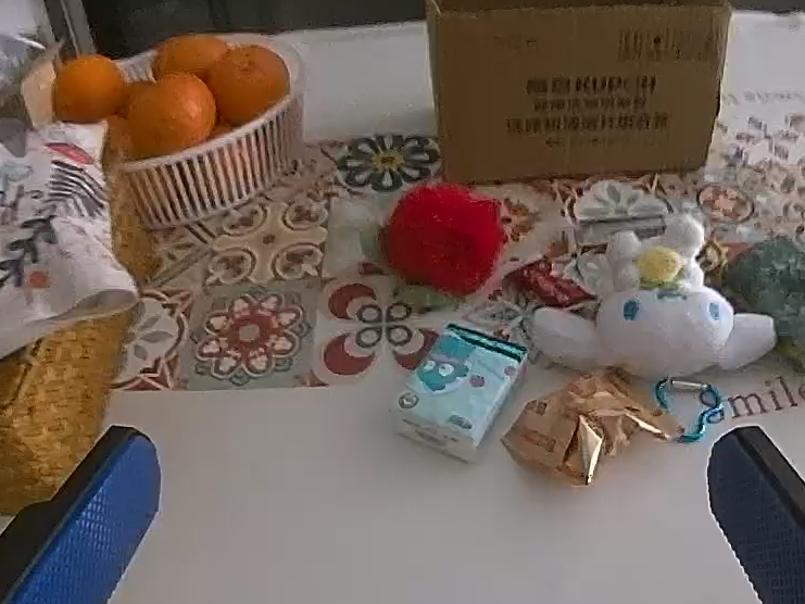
Prompt: If a robot misplaced the bunny onto the pompom's location, which direction in the image fixes it, right or left?
A. left
B. right
Response: B

Prompt: To put a marker next to the bunny on the side farthest from the pompom, should it go on the left or right of the bunny in the photo?
A. right
B. left
Response: A

Prompt: Which of the box located at column 564, row 64 or the pompom would throw a shadow covering less area if both stood equally far from a single light?
A. the box
B. the pompom
Response: B

Prompt: Which of the pompom or the box located at column 564, row 64 would be the wrong answer to 'which is bigger in real life?'
A. the pompom
B. the box
Response: A

Prompt: Swinging the camera to the left, is the box located at column 564, row 64 lost from view earlier or later than the middle of the current shot?
A. later
B. earlier
Response: B

